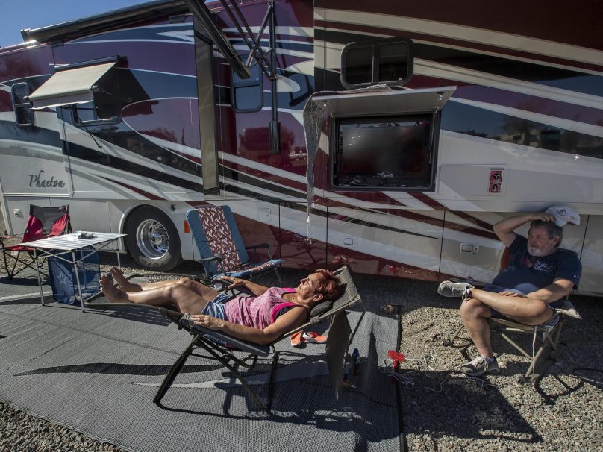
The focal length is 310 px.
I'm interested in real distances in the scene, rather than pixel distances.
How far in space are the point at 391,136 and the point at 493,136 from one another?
0.88 metres

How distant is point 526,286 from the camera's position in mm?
2387

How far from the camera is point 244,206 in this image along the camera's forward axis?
371 cm

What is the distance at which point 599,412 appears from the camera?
1960mm

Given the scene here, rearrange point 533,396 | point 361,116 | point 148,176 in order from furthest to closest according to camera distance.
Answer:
1. point 148,176
2. point 361,116
3. point 533,396

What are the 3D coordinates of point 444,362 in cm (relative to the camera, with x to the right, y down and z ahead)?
(109, 104, 241)

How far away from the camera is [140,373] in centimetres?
223

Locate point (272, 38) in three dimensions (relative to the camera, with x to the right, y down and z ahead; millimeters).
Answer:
(-302, -1946, 3226)

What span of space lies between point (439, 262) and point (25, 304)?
14.5 feet

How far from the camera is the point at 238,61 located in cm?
308

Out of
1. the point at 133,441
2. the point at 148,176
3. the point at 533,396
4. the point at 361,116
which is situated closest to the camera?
the point at 133,441

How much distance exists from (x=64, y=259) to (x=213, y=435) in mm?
2497

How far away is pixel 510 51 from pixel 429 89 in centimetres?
85

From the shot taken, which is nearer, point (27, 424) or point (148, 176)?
point (27, 424)

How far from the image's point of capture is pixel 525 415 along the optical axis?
193 cm

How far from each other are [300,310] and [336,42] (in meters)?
2.55

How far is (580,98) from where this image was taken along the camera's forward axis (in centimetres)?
259

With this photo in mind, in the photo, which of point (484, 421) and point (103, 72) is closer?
point (484, 421)

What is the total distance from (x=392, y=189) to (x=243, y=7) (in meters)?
2.52

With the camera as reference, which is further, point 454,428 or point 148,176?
point 148,176

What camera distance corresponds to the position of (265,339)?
180 cm

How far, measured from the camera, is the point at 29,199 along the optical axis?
448cm

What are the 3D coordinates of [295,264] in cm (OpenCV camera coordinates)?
(-8, 46, 369)
